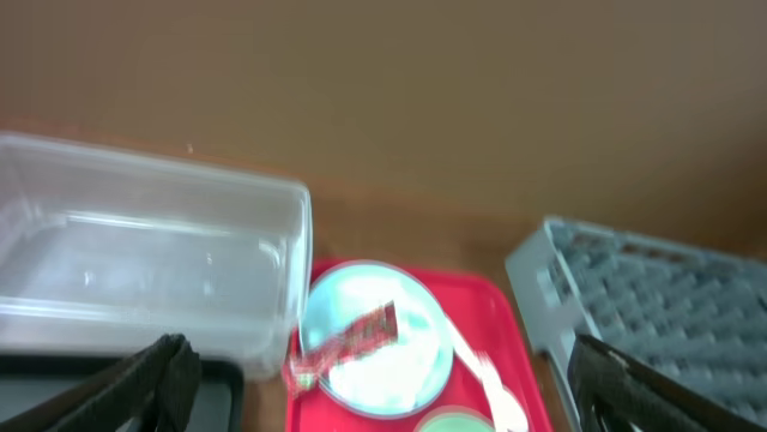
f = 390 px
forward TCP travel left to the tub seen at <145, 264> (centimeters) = 29.8
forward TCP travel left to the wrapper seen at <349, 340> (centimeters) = 23.5
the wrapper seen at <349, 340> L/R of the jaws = left
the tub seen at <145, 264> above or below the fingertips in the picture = above
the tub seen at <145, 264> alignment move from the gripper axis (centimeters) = left by 27.1 / down by 16.9
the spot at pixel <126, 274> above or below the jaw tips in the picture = above
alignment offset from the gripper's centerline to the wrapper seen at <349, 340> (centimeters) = left by 3.6 / down by 21.9
